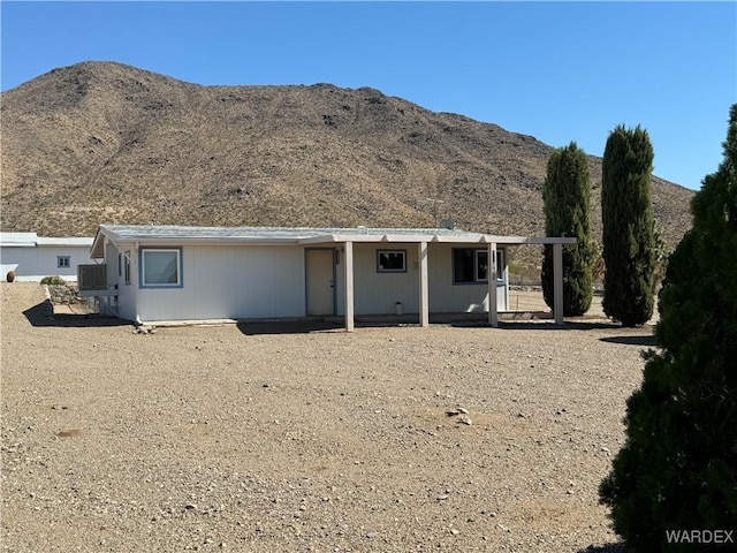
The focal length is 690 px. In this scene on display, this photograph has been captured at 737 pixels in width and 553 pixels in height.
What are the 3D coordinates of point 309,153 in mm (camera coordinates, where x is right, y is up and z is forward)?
(-5704, 11796, 66312)

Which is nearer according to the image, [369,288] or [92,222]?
[369,288]

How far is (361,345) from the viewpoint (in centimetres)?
1315

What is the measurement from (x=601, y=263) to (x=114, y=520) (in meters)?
31.1

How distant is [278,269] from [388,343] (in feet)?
18.6

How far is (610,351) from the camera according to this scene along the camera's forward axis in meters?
12.3

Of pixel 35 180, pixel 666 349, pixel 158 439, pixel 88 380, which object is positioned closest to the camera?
pixel 666 349

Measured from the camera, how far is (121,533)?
4.22 meters

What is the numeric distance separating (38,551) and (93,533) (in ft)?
1.06

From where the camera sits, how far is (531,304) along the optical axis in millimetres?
26281

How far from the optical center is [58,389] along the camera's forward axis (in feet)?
28.6

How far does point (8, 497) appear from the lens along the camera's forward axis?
4.86m

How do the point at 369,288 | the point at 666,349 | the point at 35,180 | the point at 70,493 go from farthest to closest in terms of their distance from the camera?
the point at 35,180 > the point at 369,288 > the point at 70,493 > the point at 666,349

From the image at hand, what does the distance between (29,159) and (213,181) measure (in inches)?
687

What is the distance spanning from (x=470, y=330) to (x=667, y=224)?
4134cm

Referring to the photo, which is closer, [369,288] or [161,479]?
[161,479]

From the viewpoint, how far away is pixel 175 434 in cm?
649

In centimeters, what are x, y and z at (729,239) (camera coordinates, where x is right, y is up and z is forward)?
(146, 15, 279)

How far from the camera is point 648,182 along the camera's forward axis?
1723 cm

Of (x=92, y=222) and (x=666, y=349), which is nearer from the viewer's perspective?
(x=666, y=349)

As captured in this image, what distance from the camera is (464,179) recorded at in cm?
6825

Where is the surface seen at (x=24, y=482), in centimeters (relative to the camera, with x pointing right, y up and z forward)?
(-258, -155, 518)

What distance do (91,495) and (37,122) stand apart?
76.5 m
